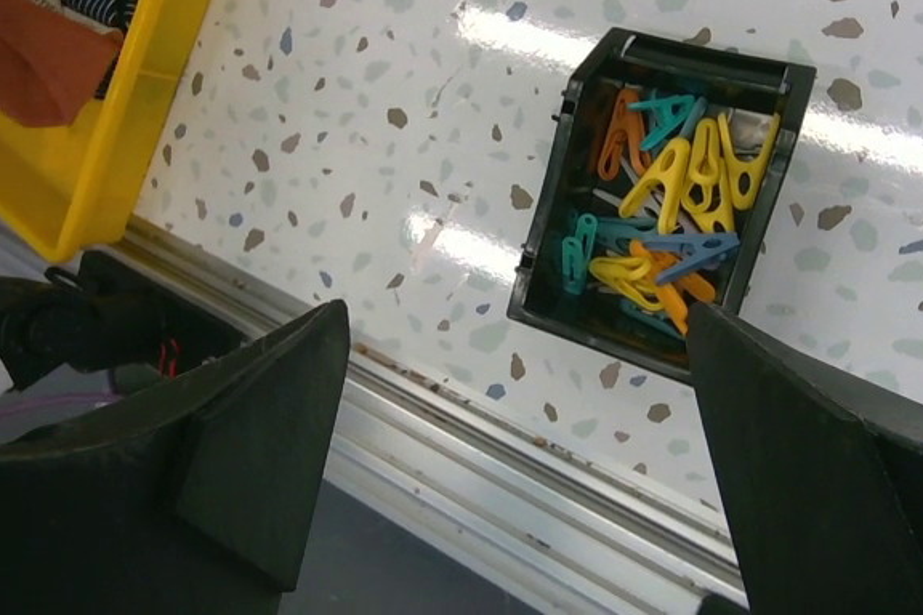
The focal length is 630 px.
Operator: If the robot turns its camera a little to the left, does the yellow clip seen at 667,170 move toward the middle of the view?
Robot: No
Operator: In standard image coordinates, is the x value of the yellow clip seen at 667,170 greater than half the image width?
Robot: Yes
